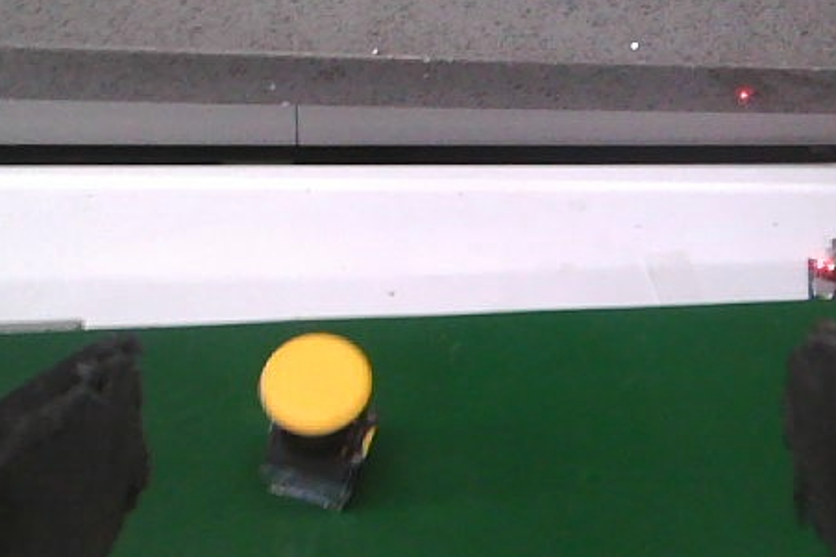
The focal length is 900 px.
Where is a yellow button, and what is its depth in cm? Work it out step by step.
Pixel: (317, 380)
Edges: (259, 384), (370, 384)
Apparent span = 370 − 259 = 111 px
Actual span ≈ 3.8 cm
Distance from the camera = focal length × actual span ÷ apparent span = 900 × 3.8 ÷ 111 = 30.8 cm
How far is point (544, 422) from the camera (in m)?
0.397
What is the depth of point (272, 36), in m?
0.507
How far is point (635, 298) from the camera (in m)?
0.531
